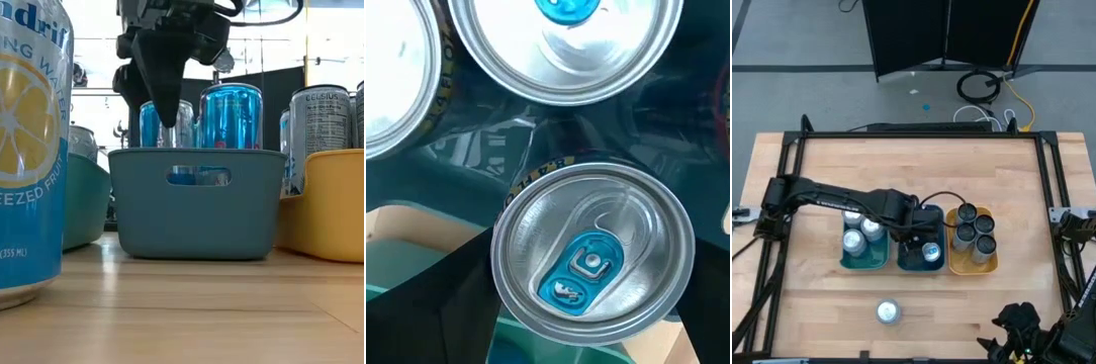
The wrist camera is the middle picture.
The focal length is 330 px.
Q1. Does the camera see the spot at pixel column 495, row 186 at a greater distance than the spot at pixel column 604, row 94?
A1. Yes

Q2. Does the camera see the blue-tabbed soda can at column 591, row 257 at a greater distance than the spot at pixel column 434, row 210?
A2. No

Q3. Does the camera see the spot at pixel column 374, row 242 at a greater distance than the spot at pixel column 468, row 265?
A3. Yes

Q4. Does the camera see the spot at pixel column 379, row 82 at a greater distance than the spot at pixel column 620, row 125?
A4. No

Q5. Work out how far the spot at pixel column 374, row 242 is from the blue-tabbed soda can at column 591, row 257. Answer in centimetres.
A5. 18.2

